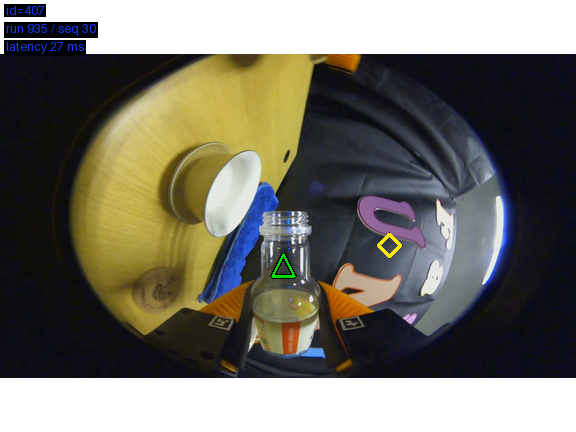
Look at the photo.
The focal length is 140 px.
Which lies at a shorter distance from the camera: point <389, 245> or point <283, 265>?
The closer one is point <283, 265>.
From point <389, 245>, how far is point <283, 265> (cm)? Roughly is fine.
~61 cm
